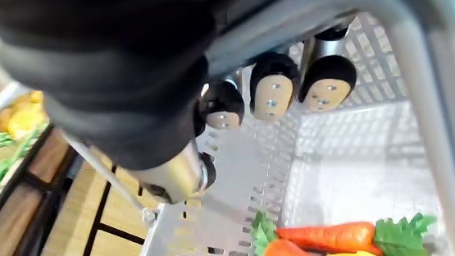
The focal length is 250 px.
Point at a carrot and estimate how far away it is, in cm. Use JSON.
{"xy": [353, 237], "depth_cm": 24.6}
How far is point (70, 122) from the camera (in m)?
0.060
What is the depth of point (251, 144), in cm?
31.9
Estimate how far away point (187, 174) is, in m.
0.095
